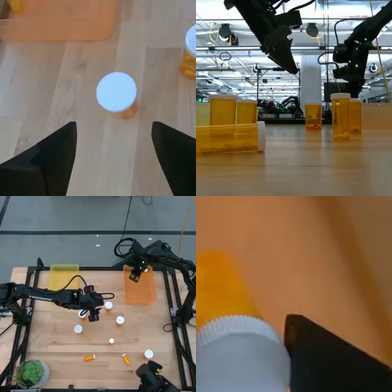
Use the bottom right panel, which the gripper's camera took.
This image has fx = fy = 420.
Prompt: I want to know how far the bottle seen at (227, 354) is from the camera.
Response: roughly 0.098 m

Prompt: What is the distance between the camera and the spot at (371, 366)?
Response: roughly 0.082 m

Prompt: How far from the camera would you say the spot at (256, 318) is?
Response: roughly 0.108 m

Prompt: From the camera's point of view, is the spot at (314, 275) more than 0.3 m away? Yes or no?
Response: no

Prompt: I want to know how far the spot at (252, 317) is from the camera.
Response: roughly 0.109 m

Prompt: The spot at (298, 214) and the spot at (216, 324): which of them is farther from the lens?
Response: the spot at (298, 214)

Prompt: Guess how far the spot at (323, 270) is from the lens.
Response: roughly 0.199 m

